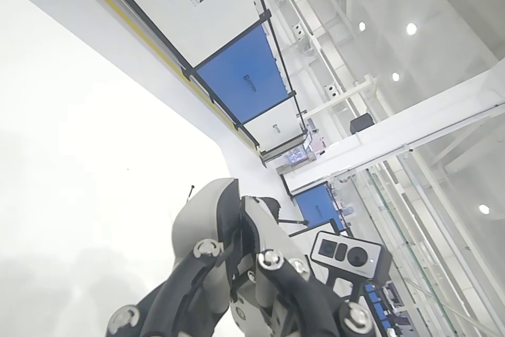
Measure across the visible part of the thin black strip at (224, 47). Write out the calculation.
Actual size ≈ 76.8 cm
Endpoints: (198, 69), (270, 11)
Apparent size = √((270 − 198)² + (69 − 11)²) = 92 px
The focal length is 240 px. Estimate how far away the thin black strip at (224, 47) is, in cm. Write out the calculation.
Depth = focal length × actual size ÷ apparent size = 240 × 76.8 ÷ 92 = 200.3 cm
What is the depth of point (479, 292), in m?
3.735
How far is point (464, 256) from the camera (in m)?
3.947
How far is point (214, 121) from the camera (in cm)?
249.6
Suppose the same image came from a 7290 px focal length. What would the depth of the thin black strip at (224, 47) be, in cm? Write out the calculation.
Depth = focal length × actual size ÷ apparent size = 7290 × 76.8 ÷ 92 = 6085.6 cm
